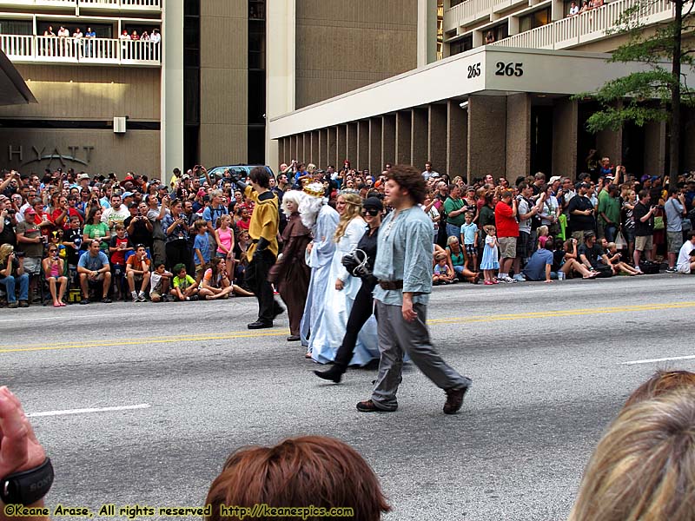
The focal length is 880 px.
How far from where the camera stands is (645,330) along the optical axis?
36.3 ft

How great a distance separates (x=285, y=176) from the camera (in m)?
24.6

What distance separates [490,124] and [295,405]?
65.4 feet

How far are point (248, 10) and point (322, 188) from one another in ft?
117

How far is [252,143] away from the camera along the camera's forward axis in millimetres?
44531

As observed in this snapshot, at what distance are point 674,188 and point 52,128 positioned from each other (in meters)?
30.1

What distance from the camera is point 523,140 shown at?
82.5 feet

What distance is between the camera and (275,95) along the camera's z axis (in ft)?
143

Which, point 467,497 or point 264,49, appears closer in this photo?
point 467,497

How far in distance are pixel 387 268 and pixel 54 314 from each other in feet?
27.7

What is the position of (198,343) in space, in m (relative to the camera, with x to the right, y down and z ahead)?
(-1.78, 0.99, 10.55)

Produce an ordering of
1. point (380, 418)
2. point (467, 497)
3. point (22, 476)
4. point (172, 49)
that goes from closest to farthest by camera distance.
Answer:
point (22, 476)
point (467, 497)
point (380, 418)
point (172, 49)

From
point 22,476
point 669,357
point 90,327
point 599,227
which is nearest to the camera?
point 22,476

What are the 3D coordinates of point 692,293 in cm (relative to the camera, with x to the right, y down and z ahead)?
(584, 57, 1492)

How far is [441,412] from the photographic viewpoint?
23.5 ft

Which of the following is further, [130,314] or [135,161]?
[135,161]

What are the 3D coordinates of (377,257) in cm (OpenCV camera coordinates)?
(25, -3, 734)

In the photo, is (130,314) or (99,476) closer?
(99,476)

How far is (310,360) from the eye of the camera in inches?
367

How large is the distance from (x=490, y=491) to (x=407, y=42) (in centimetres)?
4180

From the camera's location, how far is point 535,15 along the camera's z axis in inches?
1492

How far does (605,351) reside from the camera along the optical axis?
9.68m

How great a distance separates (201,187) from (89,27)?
24.6 metres
